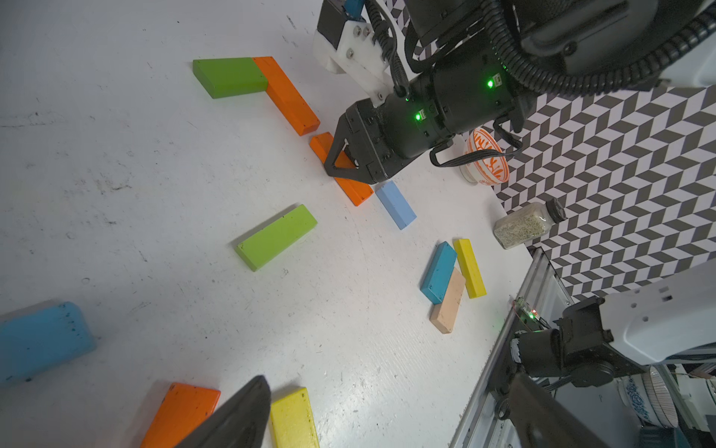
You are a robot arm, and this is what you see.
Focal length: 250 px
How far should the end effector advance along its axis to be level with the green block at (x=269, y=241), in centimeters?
14 centimeters.
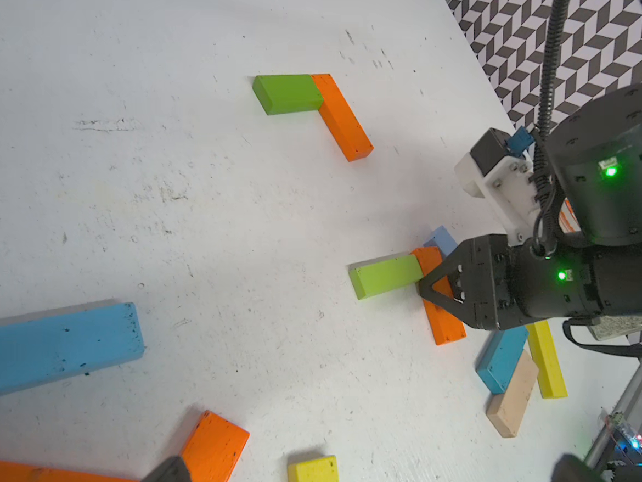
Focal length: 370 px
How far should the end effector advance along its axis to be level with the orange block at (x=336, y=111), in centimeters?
33 centimeters.
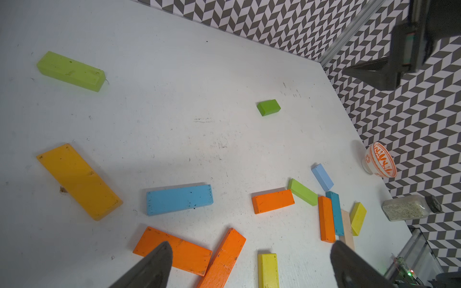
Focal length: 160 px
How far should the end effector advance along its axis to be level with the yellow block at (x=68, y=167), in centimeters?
10 centimeters.
